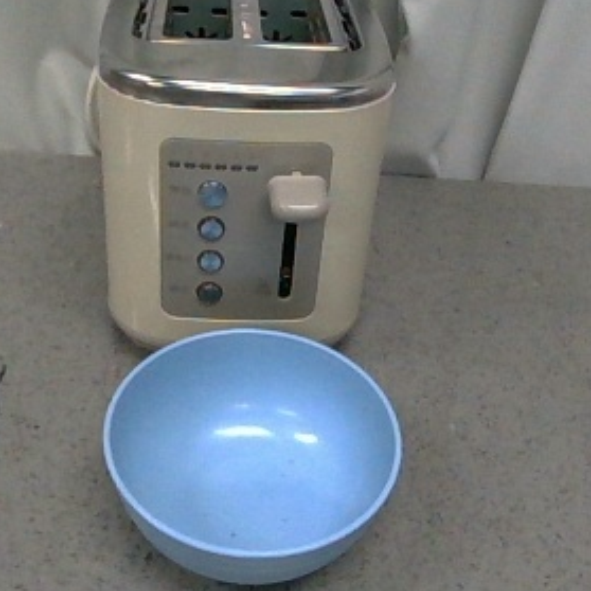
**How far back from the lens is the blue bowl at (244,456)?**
44.0 centimeters

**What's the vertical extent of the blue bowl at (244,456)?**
5.9 centimeters

